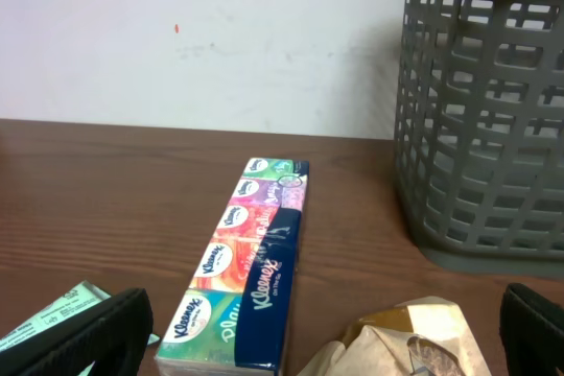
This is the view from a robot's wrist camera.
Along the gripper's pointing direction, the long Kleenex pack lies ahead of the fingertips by 0.076 meters.
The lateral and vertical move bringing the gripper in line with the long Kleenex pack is 0.054 meters to the left and 0.103 meters down.
